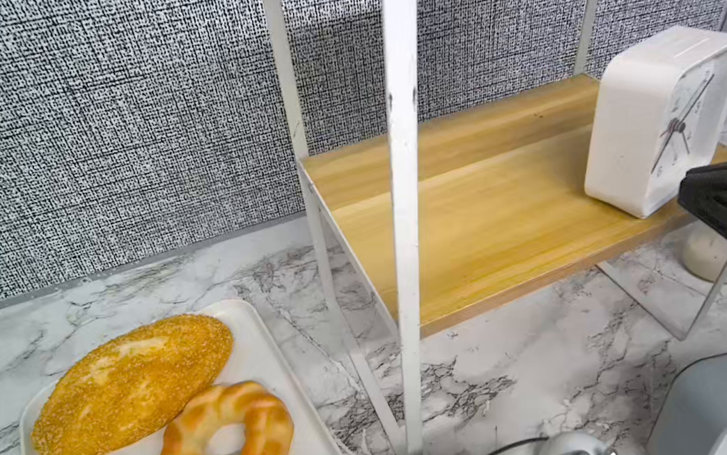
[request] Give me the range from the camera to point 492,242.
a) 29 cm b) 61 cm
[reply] a)
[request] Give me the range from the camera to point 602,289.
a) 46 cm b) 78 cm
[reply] a)
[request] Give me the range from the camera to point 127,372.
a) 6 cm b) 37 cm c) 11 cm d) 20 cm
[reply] b)
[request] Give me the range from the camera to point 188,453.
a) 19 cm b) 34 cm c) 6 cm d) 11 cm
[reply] b)
